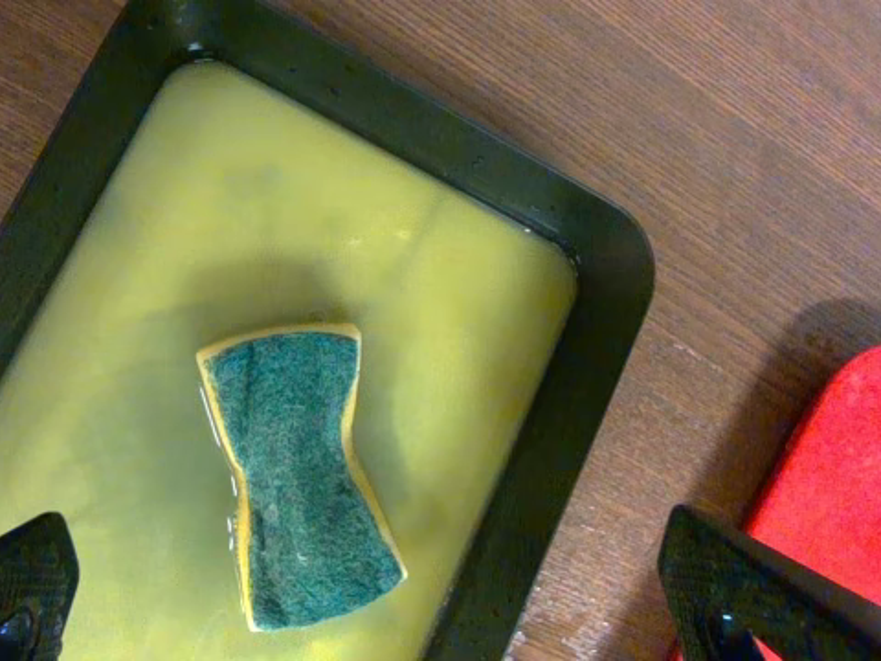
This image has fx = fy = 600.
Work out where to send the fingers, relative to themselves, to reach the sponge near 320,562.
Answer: left by 1.6 cm / down by 7.3 cm / forward by 6.3 cm
